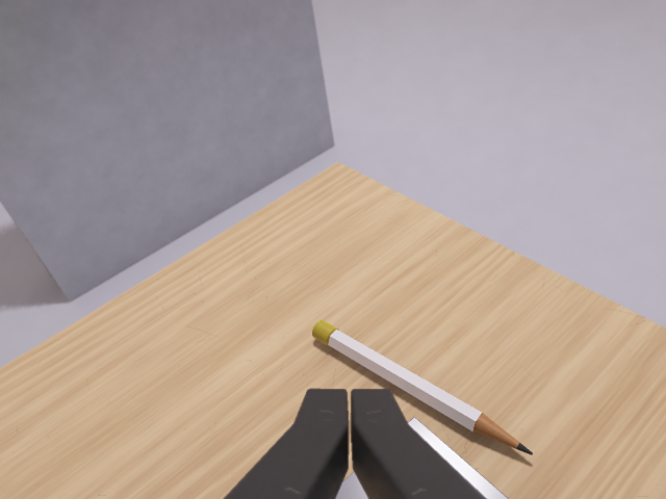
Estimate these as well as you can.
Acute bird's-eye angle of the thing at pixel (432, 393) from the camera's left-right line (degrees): 40
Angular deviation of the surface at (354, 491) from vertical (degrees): 90
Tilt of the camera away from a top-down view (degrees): 49
